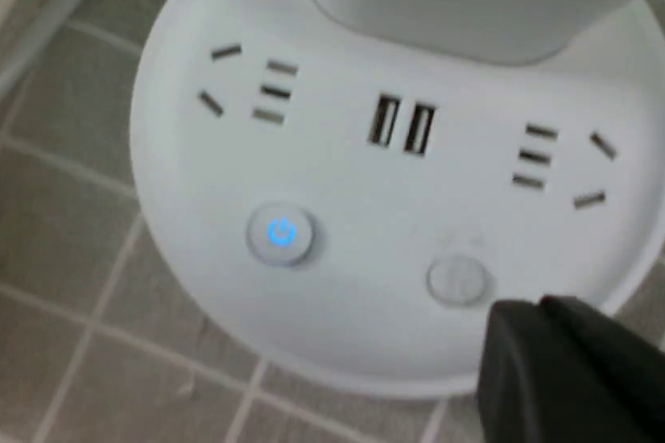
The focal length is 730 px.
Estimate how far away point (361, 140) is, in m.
0.18
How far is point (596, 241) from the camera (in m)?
0.17
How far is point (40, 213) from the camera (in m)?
0.21
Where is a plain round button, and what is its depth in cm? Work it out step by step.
Location: (457, 279)
Opposite edges: (429, 270), (488, 291)
Apparent size = √((488 − 429)² + (291 − 270)²) = 63 px
True size ≈ 1.4 cm
Depth = focal length × true size ÷ apparent size = 730 × 1.4 ÷ 63 = 16.2 cm
